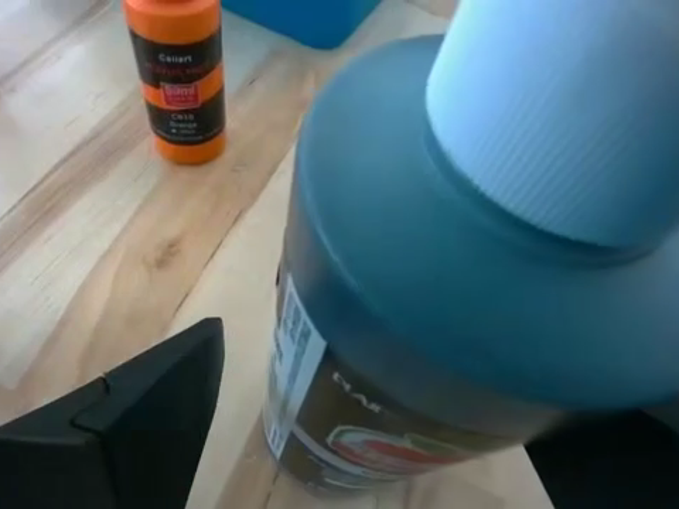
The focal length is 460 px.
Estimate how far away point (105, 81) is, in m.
0.23
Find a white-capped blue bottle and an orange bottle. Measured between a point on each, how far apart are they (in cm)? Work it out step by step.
White-capped blue bottle: pixel (515, 273), depth ≈ 5.3 cm
Orange bottle: pixel (176, 26), depth ≈ 15.4 cm
Difference in the image plane ≈ 10.7 cm
Depth difference = 15.4 − 5.3 = 10.1 cm
Distance = √(difference in the image plane² + depth difference²) = √(10.7² + 10.1²) = 14.7 cm
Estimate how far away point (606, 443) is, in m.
0.07
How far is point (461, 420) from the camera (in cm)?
6.1
